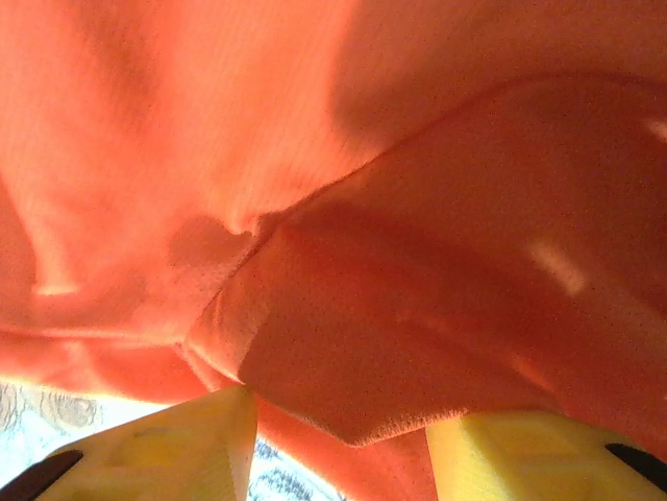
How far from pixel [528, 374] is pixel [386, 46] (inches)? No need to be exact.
Around 3 inches
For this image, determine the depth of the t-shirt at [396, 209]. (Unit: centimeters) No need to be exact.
Around 9 centimeters
